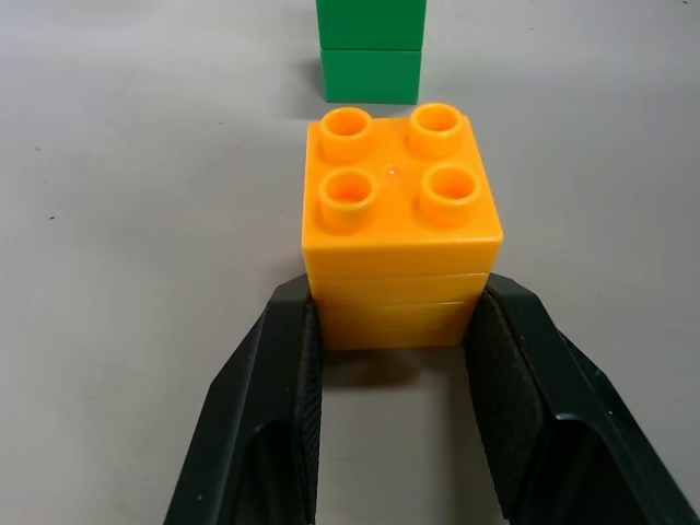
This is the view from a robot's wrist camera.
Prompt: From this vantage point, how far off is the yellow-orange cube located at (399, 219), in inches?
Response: 2.9

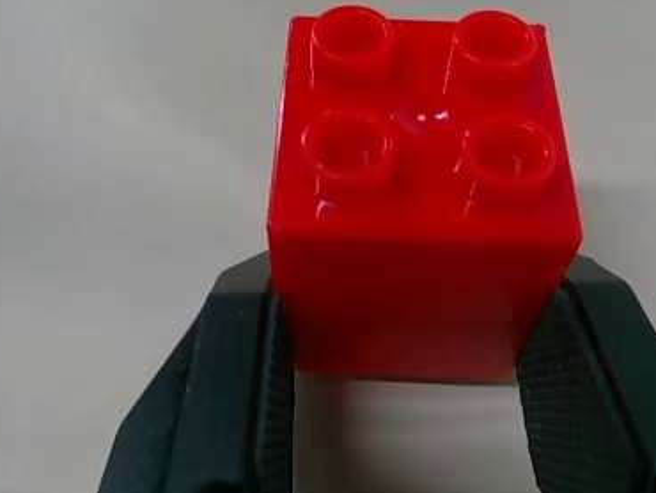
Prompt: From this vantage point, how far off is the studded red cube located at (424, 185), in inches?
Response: 2.9

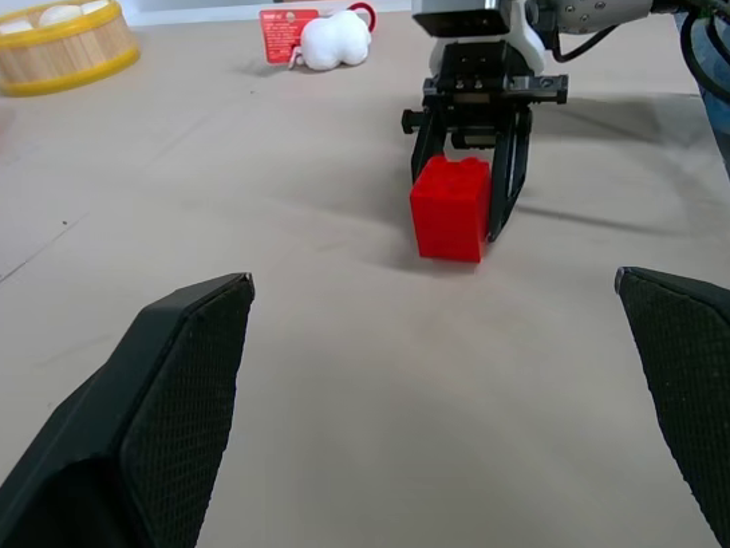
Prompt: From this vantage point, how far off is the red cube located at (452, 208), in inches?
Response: 9.4

